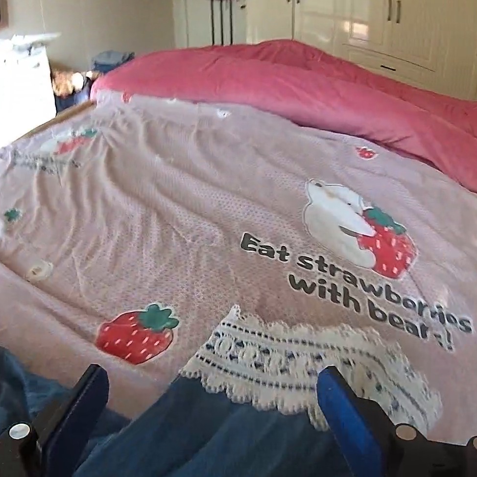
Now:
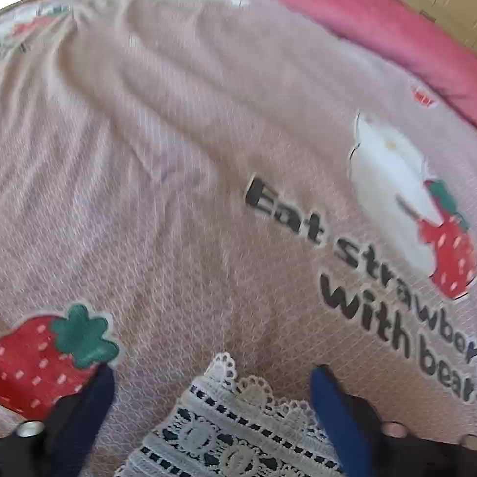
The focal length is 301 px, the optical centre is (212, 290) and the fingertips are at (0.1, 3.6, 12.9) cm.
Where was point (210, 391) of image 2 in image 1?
[228, 320]
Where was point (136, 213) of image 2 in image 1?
[181, 258]
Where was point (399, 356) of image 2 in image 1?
[351, 310]
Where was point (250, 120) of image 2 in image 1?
[239, 202]
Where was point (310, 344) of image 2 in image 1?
[285, 306]
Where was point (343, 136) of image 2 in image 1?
[299, 199]
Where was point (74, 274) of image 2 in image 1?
[149, 290]
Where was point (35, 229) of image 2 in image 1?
[121, 272]
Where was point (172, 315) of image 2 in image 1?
[207, 302]
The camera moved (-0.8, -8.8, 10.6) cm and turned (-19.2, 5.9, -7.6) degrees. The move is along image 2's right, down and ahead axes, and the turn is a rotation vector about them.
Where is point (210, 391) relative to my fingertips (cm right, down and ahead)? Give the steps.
In image 1: (228, 320)
Lens distortion: small
With the camera's turn undone = (228, 320) rotated by (19.2, -5.9, 7.6) degrees = (199, 218)
Parallax in y = 218 − 391 = -173 px
Pixels from centre = 218 − 290 = -72 px
Depth = (focal length × move down − pixels from centre × move ahead) / parallax = (301 × (-8.8) − (-72) × 10.6) / (-173) = (-2648.8 − (-763.2)) / (-173) = -1885.6 / (-173) = 10.9 cm
Right of the camera = (x − centre x) × depth / focal length = (210 − 212) × 10.9 / 301 = -0.1 cm
Down from the camera = (y − centre y) × depth / focal length = (391 − 290) × 10.9 / 301 = 3.7 cm
From the fingertips = (right, down, depth) − fingertips = (-0.1, 3.7, 10.9) − (0.1, 3.6, 12.9) = (-0.2, 0.1, -2.0) cm
Between the fingers? yes
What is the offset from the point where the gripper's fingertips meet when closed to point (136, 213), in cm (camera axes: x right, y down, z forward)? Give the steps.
In image 1: (181, 258)
Lens distortion: small
With the camera's turn undone = (181, 258) rotated by (19.2, -5.9, 7.6) degrees = (156, 140)
Parallax in y = 140 − 213 = -73 px
Pixels from centre = 140 − 290 = -150 px
Depth = (focal length × move down − pixels from centre × move ahead) / parallax = (301 × (-8.8) − (-150) × 10.6) / (-73) = (-2648.8 − (-1590)) / (-73) = -1058.8 / (-73) = 14.5 cm
Right of the camera ≈ -3.8 cm
Down from the camera ≈ -3.9 cm
From the fingertips = (right, down, depth) − fingertips = (-3.8, -3.9, 14.5) − (0.1, 3.6, 12.9) = (-3.9, -7.5, 1.6) cm
Between the fingers? no
